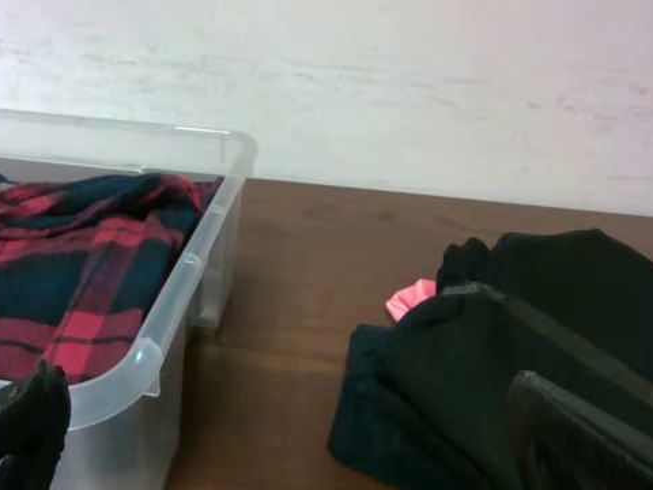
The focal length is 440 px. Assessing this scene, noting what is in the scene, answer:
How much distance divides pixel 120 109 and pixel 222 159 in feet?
1.01

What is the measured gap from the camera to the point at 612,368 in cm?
23.6

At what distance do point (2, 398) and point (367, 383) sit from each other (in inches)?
8.19

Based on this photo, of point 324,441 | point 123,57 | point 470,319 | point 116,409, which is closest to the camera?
point 116,409

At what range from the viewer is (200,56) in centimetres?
54.1

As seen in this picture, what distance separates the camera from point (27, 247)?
220 millimetres

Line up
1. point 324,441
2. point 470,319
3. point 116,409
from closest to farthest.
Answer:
point 116,409
point 470,319
point 324,441

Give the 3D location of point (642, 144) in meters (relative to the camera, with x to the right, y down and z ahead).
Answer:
(0.412, -0.131, 0.612)

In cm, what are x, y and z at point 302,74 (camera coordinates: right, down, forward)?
(-3.1, -21.6, 55.5)

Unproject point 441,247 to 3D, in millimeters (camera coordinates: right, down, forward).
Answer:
(128, 2, 513)

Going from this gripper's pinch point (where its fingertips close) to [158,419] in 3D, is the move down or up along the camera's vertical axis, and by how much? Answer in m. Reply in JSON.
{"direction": "down", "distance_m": 0.053}

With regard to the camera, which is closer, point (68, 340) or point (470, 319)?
point (68, 340)

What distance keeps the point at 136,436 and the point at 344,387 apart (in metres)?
0.15

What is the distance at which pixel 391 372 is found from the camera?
225 millimetres

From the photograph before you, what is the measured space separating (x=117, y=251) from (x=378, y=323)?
0.788 feet

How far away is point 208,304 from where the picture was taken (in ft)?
1.12

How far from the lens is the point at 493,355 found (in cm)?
22.7

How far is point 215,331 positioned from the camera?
349mm

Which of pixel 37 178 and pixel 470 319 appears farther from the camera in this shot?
pixel 37 178

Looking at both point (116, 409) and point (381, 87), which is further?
point (381, 87)

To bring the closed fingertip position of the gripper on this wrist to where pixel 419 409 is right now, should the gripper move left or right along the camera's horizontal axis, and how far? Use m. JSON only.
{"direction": "right", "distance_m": 0.054}

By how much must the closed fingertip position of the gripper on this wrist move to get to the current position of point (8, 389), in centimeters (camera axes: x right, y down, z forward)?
(-4.9, -0.8, -2.0)

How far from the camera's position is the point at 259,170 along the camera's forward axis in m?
0.62

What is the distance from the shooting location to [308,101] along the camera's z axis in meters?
0.57

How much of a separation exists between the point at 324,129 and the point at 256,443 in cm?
42.6

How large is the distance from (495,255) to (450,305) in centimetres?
5.6

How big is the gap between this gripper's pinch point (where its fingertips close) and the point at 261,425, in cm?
20.8
